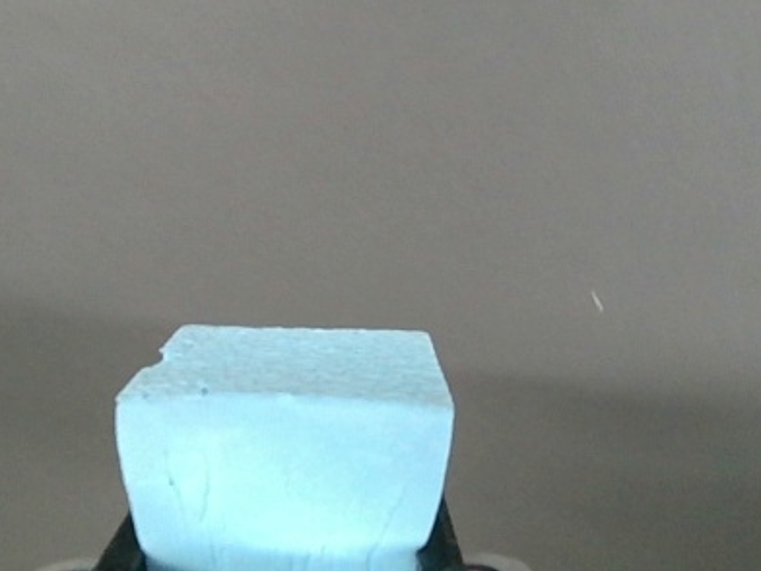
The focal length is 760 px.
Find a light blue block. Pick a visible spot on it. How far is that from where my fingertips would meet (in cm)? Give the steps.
Where the fingertips would meet: pixel (294, 553), depth ≈ 16.4 cm
Light blue block: pixel (286, 449), depth ≈ 12.3 cm
Ahead = object depth - fingertip depth = 12.3 - 16.4 = -4.1 cm
Right of the fingertips ≈ 0.1 cm
Down from the fingertips ≈ -3.3 cm
Straight-line distance = sqrt(ahead^2 + right^2 + down^2) = sqrt((-4.1)^2 + 0.1^2 + (-3.3)^2) = 5.3 cm
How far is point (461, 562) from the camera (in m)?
0.124
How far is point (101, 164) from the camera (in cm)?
38.6
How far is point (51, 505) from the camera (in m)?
0.418
